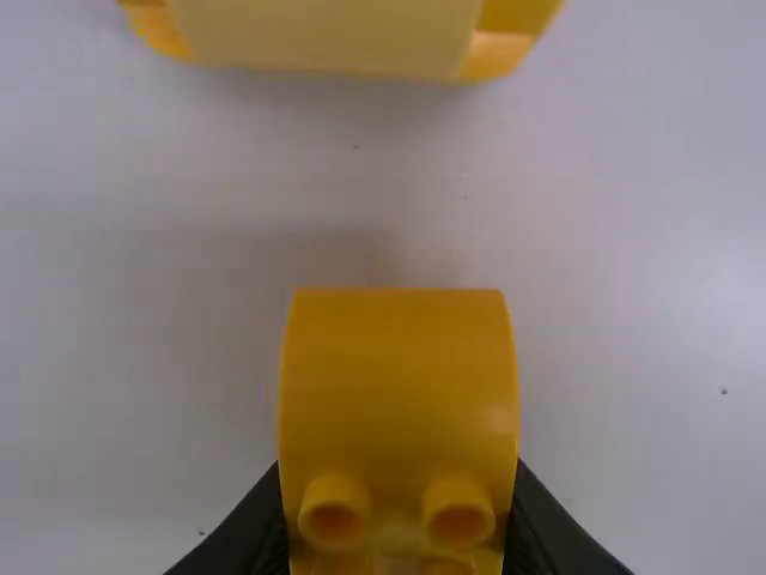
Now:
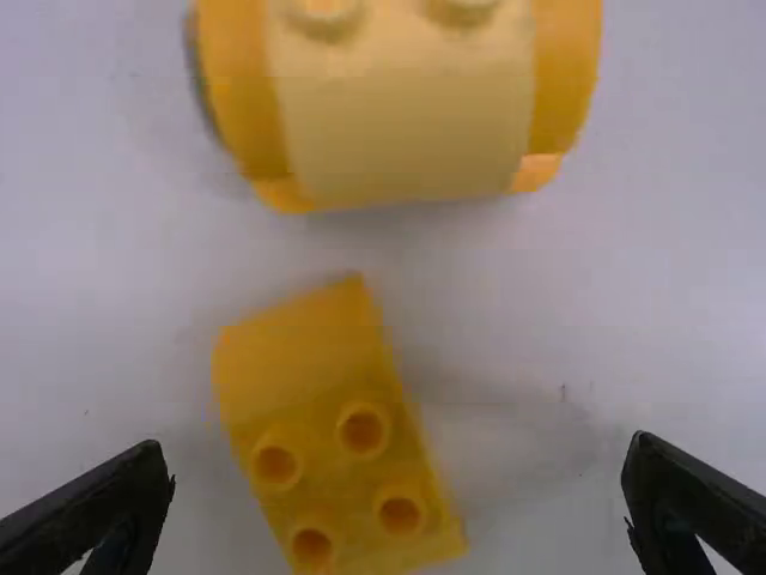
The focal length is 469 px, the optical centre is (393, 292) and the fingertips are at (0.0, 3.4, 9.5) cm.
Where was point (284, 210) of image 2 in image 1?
[159, 49]
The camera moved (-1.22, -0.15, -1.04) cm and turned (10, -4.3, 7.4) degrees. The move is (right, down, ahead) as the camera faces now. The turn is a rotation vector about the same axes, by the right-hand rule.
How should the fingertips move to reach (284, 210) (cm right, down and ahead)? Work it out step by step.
Same point in image 1: (159, 49)
Lens distortion: small
With the camera's turn undone = (159, 49) rotated by (-10, 4.3, -7.4) degrees = (193, 177)
Parallax in x = 193 − 284 = -91 px
Pixels from centre = 193 − 393 = -200 px
Depth = (focal length × move right − pixels from centre × move ahead) ÷ parallax = (469 × (-1.22) − (-200) × (-1.04)) ÷ (-91) = (-572.18 − 208) ÷ (-91) = -780.18 ÷ (-91) = 8.6 cm
Right of the camera = (x − centre x) × depth ÷ focal length = (284 − 393) × 8.6 ÷ 469 = -2.0 cm
Down from the camera = (y − centre y) × depth ÷ focal length = (210 − 292) × 8.6 ÷ 469 = -1.5 cm
Offset = (right, down, depth) − fingertips = (-2.0, -1.5, 8.6) − (0.0, 3.4, 9.5) = (-2.0, -4.9, -0.9) cm
Between the fingers? no
